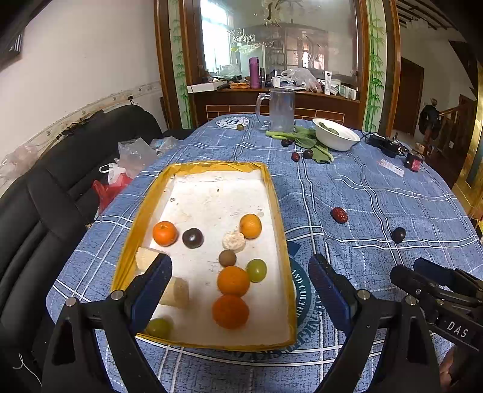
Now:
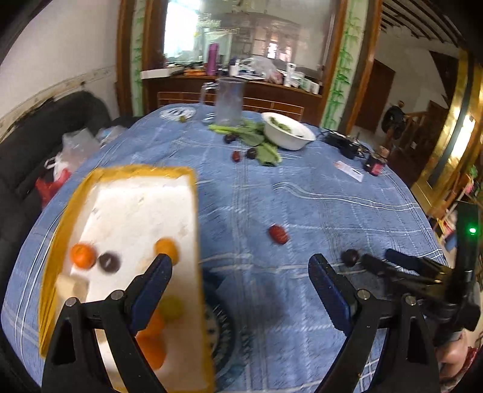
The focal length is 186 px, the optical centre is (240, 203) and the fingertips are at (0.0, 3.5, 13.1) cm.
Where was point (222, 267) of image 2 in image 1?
[299, 236]
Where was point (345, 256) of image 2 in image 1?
[394, 233]
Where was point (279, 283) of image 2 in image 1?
[344, 251]
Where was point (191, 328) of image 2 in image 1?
[275, 287]
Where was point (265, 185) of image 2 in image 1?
[324, 178]
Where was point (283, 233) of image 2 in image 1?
[344, 214]
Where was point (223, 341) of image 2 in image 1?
[300, 301]
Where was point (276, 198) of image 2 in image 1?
[334, 187]
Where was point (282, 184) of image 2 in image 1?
[337, 176]
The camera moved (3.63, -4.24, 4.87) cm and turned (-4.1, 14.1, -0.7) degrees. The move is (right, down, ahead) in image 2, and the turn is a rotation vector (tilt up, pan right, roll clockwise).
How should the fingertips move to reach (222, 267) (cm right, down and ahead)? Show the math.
Same point in image 1: (299, 236)
Lens distortion: small
Corrected for the turn = (299, 236) rotated by (4.1, -14.1, 0.7) degrees = (251, 222)
Shift in y = 222 − 267 = -45 px
Pixels from centre = 222 − 203 = 19 px
Depth = (focal length × move down − pixels from centre × move ahead) ÷ shift = (186 × (-4.24) − 19 × 4.87) ÷ (-45) = (-788.64 − 92.53) ÷ (-45) = -881.17 ÷ (-45) = 19.6 cm
Right of the camera ≈ -2.0 cm
Down from the camera ≈ 7.1 cm
From the fingertips = (right, down, depth) − fingertips = (-2.0, 7.1, 19.6) − (0.0, 3.5, 13.1) = (-2.0, 3.6, 6.5) cm
Is that point where the fingertips would close? no
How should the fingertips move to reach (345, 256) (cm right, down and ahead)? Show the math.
Same point in image 1: (394, 233)
Lens distortion: large, but it has little effect on this depth
Corrected for the turn = (394, 233) rotated by (4.1, -14.1, 0.7) degrees = (328, 217)
Shift in y = 217 − 256 = -39 px
Pixels from centre = 217 − 203 = 14 px
Depth = (focal length × move down − pixels from centre × move ahead) ÷ shift = (186 × (-4.24) − 14 × 4.87) ÷ (-39) = (-788.64 − 68.18) ÷ (-39) = -856.82 ÷ (-39) = 22.0 cm
Right of the camera ≈ 14.5 cm
Down from the camera ≈ 7.3 cm
From the fingertips = (right, down, depth) − fingertips = (14.5, 7.3, 22.0) − (0.0, 3.5, 13.1) = (14.5, 3.8, 8.9) cm
Is that point where the fingertips would close? no
